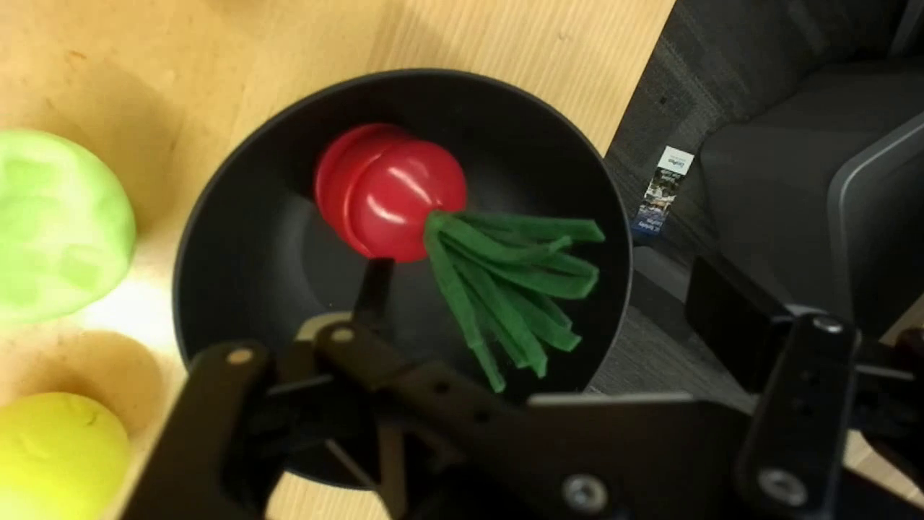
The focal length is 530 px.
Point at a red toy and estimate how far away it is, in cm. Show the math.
Pixel: (408, 195)
Edge pixels: (345, 241), (425, 140)
Size in the image = sqrt((425 - 345)^2 + (241 - 140)^2) = 129 px
Physical size: about 4.7 cm
Distance = focal length * physical size / size in the image = 530 * 4.7 / 129 = 19.3 cm
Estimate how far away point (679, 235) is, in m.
1.40
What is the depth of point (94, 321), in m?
0.23
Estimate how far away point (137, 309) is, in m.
0.23
